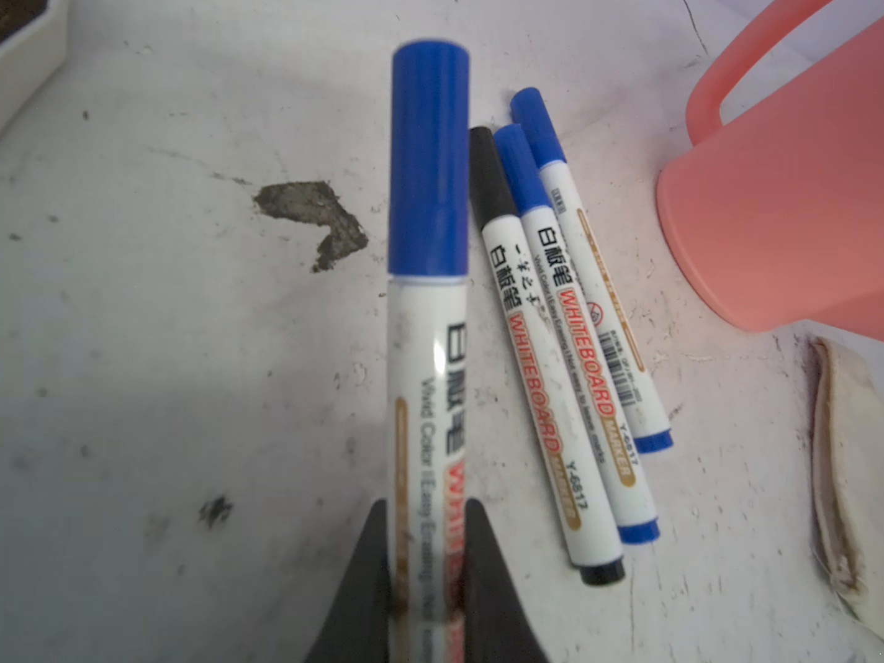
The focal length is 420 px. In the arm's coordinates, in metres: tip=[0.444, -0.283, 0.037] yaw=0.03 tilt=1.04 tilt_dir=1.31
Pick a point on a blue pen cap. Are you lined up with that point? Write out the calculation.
Blue pen cap: pixel (430, 66)
Spot straight below the gripper: (405, 530)
Offset right in the picture ≈ -0.027 m (as if seen from straight overhead; perspective puts the point's pixel right of the landing spot)
Offset up in the picture ≈ 0.057 m
Picture right, in the arm's axes = (cos(yaw), sin(yaw)) = (cos(0.03), sin(0.03)) = (1.000, 0.030)
Picture up, in the arm's axes = (-sin(yaw), cos(yaw)) = (-0.030, 1.000)
Move = offset right · picture right + offset up · picture up = -0.027 · (1.000, 0.030) + 0.057 · (-0.030, 1.000) = (-0.029, 0.056) m
New position = tip + move = (0.444, -0.283) + (-0.029, 0.056) = (0.415, -0.227) m
Distance to move = √((-0.029)² + 0.056²) = 0.063 m
Lined up (within 0.02 m)? 0.063 ≥ 0.02, so no
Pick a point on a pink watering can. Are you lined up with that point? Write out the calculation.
Pink watering can: pixel (848, 211)
Spot straight below the gripper: (405, 530)
Offset right in the picture ≈ 0.144 m
Offset up in the picture ≈ 0.093 m
Picture right, in the arm's axes = (cos(yaw), sin(yaw)) = (cos(0.03), sin(0.03)) = (1.000, 0.030)
Picture up, in the arm's axes = (-sin(yaw), cos(yaw)) = (-0.030, 1.000)
Move = offset right · picture right + offset up · picture up = 0.144 · (1.000, 0.030) + 0.093 · (-0.030, 1.000) = (0.141, 0.097) m
New position = tip + move = (0.444, -0.283) + (0.141, 0.097) = (0.585, -0.186) m
Distance to move = √(0.141² + 0.097²) = 0.171 m
Lined up (within 0.02 m)? 0.171 ≥ 0.02, so no
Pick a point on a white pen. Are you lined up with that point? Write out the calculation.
White pen: pixel (629, 493)
Spot straight below the gripper: (405, 530)
Offset right in the picture ≈ 0.066 m
Offset up in the picture ≈ 0.009 m
Picture right, in the arm's axes = (cos(yaw), sin(yaw)) = (cos(0.03), sin(0.03)) = (1.000, 0.030)
Picture up, in the arm's axes = (-sin(yaw), cos(yaw)) = (-0.030, 1.000)
Move = offset right · picture right + offset up · picture up = 0.066 · (1.000, 0.030) + 0.009 · (-0.030, 1.000) = (0.066, 0.011) m
New position = tip + move = (0.444, -0.283) + (0.066, 0.011) = (0.510, -0.272) m
Distance to move = √(0.066² + 0.011²) = 0.067 m
Lined up (within 0.02 m)? 0.067 ≥ 0.02, so no
